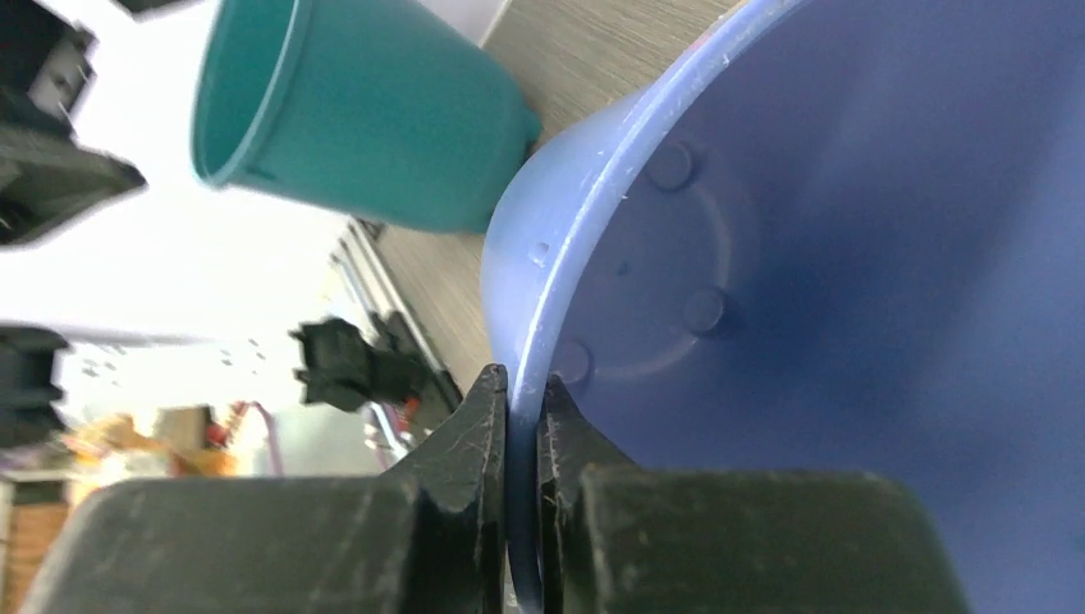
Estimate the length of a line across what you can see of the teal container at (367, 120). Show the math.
Real size ≈ 33.4 cm
Edge pixels: (202, 69), (532, 140)
Size in pixels = √((532 - 202)² + (140 - 69)²) = 338 px
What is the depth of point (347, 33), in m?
0.411
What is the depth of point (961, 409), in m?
0.171
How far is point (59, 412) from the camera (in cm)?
45.3
